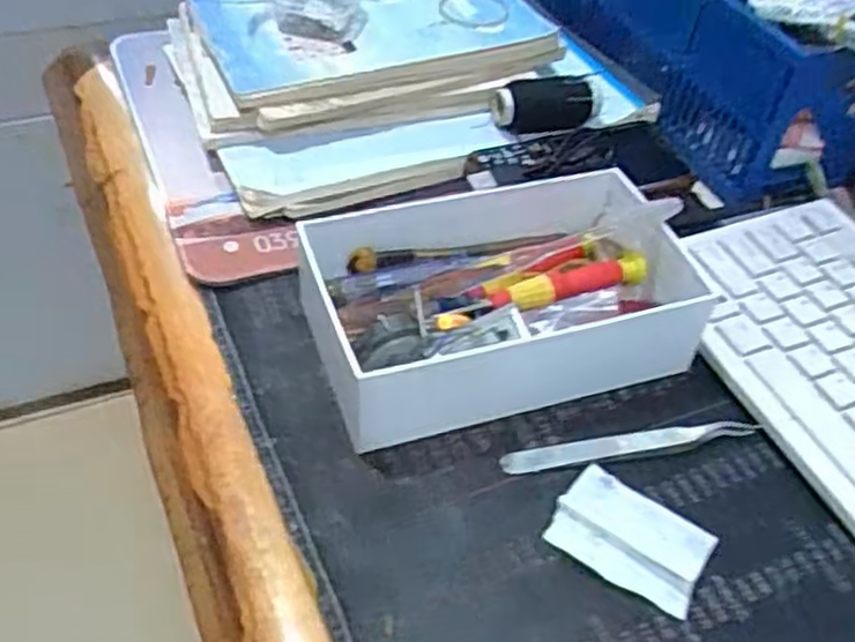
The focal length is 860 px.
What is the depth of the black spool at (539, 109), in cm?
50.2
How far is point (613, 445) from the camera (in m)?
0.376
